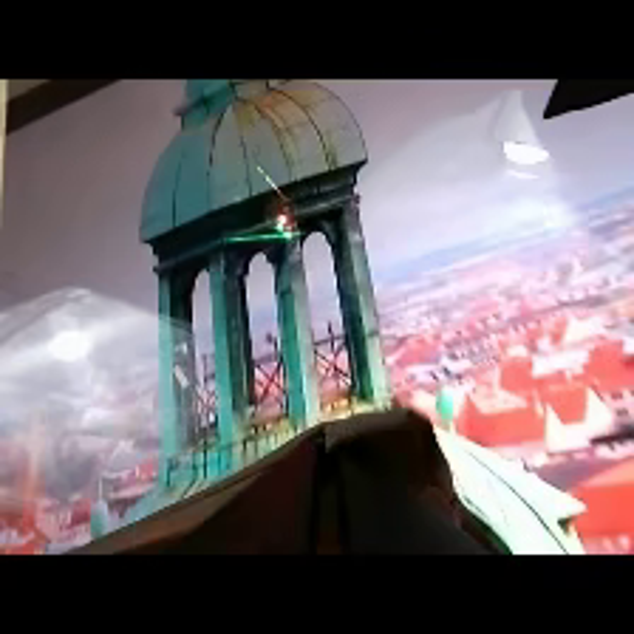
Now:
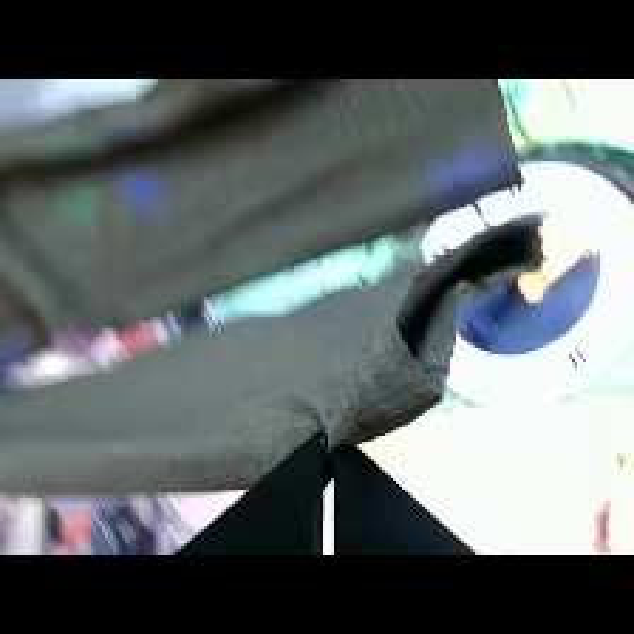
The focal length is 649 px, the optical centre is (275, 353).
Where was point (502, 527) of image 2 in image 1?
out of view
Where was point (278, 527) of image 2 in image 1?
on the gripper
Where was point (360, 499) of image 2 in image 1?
on the gripper
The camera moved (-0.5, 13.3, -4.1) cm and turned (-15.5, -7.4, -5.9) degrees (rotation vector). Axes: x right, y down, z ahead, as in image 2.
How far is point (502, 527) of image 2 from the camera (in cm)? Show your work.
In image 1: out of view, so can't triangulate
Depth by eye ≈ 34.2 cm
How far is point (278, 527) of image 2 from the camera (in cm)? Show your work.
In image 1: it moves with the camera, so can't triangulate
Depth by eye ≈ 11.2 cm
